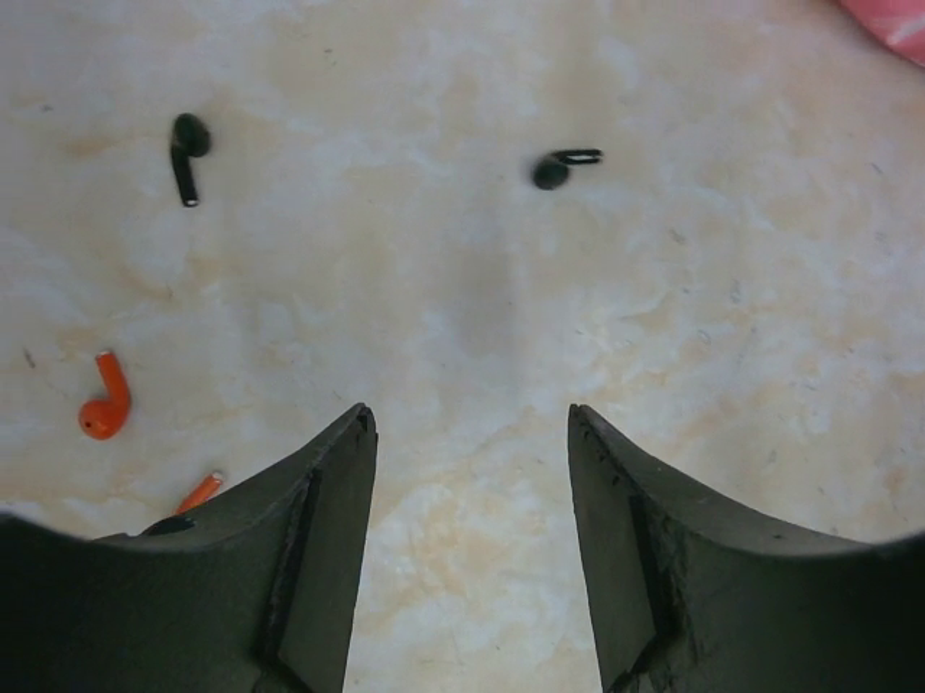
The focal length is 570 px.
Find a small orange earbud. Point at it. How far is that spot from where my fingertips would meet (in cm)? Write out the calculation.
Where the fingertips would meet: pixel (473, 420), depth ≈ 14.9 cm
Small orange earbud: pixel (101, 417), depth ≈ 20.9 cm
Forward = object depth - fingertip depth = 20.9 - 14.9 = 6.0 cm
Right of the fingertips ≈ -13.8 cm
Down from the fingertips ≈ 0.7 cm
Distance = √(forward² + right² + down²) = √(6.0² + (-13.8)² + 0.7²) = 15.1 cm
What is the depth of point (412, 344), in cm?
23.2
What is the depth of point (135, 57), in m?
0.206
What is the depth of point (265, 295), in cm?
22.1
